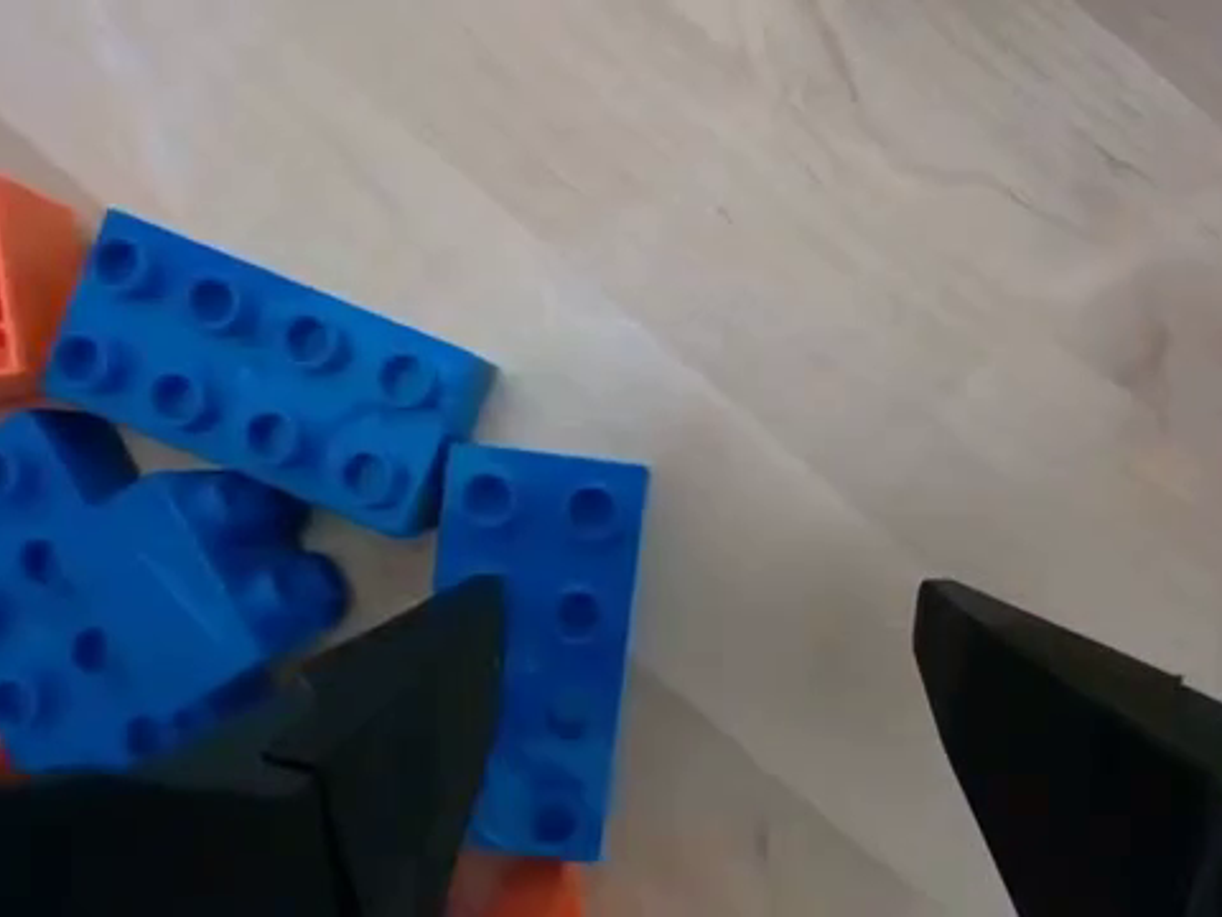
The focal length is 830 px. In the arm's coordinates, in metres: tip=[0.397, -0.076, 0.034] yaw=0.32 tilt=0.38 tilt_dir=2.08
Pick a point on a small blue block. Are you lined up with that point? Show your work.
Small blue block: at (553, 635)
Spot straight below the gripper: (725, 566)
Gap right in the picture ≈ -0.027 m
Gap up in the picture ≈ -0.008 m
Picture right, in the arm's axes = (cos(yaw), sin(yaw)) = (cos(0.32), sin(0.32)) = (0.949, 0.315)
Picture up, in the arm's axes = (-sin(yaw), cos(yaw)) = (-0.315, 0.949)
Move = gap right × picture right + gap up × picture up = -0.027 × (0.949, 0.315) + (-0.008) × (-0.315, 0.949) = (-0.023, -0.016) m
Goal = tip + move = (0.397, -0.076) + (-0.023, -0.016) = (0.374, -0.092) m
Length of the move = √((-0.023)² + (-0.016)²) = 0.028 m
Lined up (within 0.02 m)? 0.028 ≥ 0.02, so no
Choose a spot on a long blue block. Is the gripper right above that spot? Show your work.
Long blue block: at (276, 396)
Spot straight below the gripper: (725, 566)
Gap right in the picture ≈ -0.072 m
Gap up in the picture ≈ 0.029 m
Picture right, in the arm's axes = (cos(yaw), sin(yaw)) = (cos(0.32), sin(0.32)) = (0.949, 0.315)
Picture up, in the arm's axes = (-sin(yaw), cos(yaw)) = (-0.315, 0.949)
Move = gap right × picture right + gap up × picture up = -0.072 × (0.949, 0.315) + 0.029 × (-0.315, 0.949) = (-0.077, 0.005) m
Goal = tip + move = (0.397, -0.076) + (-0.077, 0.005) = (0.320, -0.071) m
Length of the move = √((-0.077)² + 0.005²) = 0.077 m
Lined up (within 0.02 m)? 0.077 ≥ 0.02, so no
